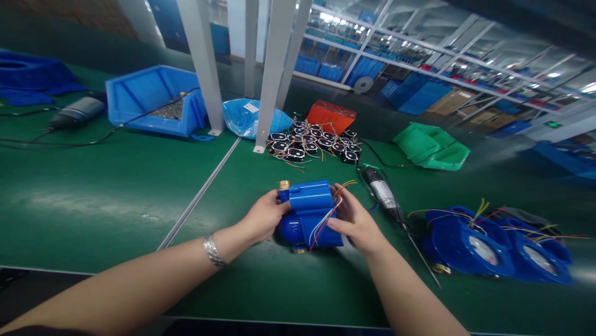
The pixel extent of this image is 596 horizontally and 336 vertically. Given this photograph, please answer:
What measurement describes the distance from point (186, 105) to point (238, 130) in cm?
13.3

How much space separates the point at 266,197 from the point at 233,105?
0.387 meters

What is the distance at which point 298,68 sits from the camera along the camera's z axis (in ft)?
11.401

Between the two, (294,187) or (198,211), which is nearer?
(294,187)

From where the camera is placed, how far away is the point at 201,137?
415 millimetres

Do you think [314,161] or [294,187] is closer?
[294,187]

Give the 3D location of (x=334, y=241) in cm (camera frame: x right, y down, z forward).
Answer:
(6.4, 14.3, 21.7)

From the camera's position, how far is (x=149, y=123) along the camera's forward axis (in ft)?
1.134

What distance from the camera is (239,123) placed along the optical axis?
438 millimetres

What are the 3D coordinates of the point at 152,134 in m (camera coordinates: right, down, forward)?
(-0.367, -0.120, 0.391)

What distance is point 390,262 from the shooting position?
0.631ft

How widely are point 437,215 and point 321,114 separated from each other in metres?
0.491

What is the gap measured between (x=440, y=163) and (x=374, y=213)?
409 mm

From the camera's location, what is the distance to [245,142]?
1.449ft

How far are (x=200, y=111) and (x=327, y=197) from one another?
0.447 meters

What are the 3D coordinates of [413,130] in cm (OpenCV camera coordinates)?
(49.4, -20.2, 59.6)

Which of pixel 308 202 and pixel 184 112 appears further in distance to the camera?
pixel 184 112

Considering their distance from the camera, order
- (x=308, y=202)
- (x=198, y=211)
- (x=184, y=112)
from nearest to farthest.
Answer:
(x=308, y=202) < (x=198, y=211) < (x=184, y=112)

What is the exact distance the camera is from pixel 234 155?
398 millimetres

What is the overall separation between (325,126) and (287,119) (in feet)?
0.504

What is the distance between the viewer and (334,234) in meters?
0.213

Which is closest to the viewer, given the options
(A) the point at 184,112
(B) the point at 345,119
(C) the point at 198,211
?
(C) the point at 198,211

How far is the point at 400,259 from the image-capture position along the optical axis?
0.648 feet
